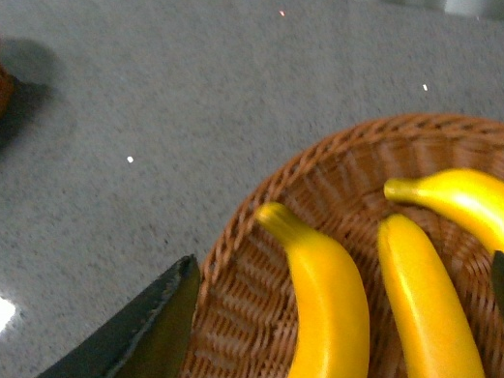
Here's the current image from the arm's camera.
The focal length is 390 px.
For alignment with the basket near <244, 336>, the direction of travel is left.
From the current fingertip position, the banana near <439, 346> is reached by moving 6 centimeters to the right, 10 centimeters down and 5 centimeters forward.
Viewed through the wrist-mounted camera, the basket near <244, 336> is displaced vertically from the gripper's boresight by 14 centimeters down.
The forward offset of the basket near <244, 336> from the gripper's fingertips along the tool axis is 8 centimeters.
